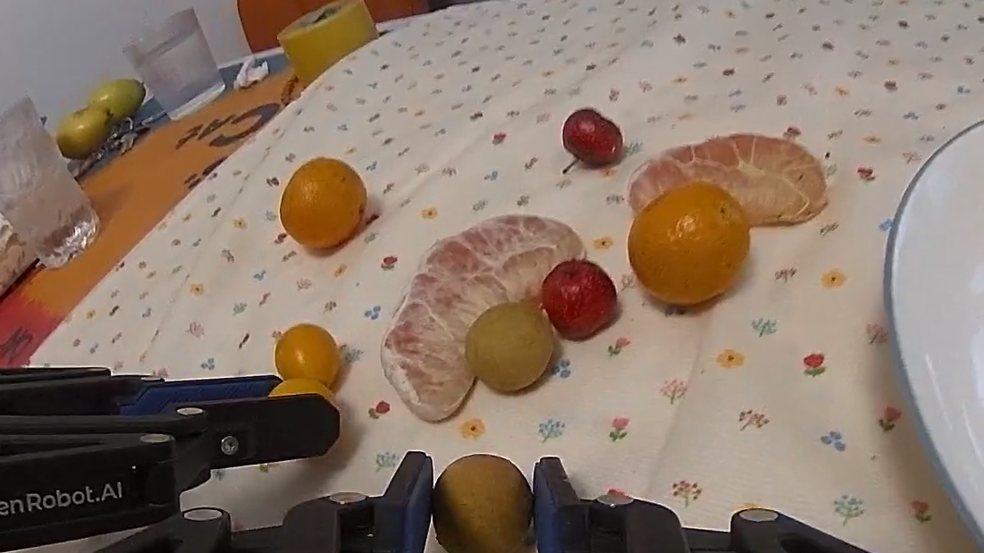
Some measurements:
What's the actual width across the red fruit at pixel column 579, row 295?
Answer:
I'd put it at 23 millimetres.
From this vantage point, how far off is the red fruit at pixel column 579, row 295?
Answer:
The red fruit at pixel column 579, row 295 sits about 205 millimetres away.
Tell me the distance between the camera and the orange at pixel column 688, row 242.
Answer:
189 millimetres.
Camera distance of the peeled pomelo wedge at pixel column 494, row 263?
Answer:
The depth is 232 millimetres.
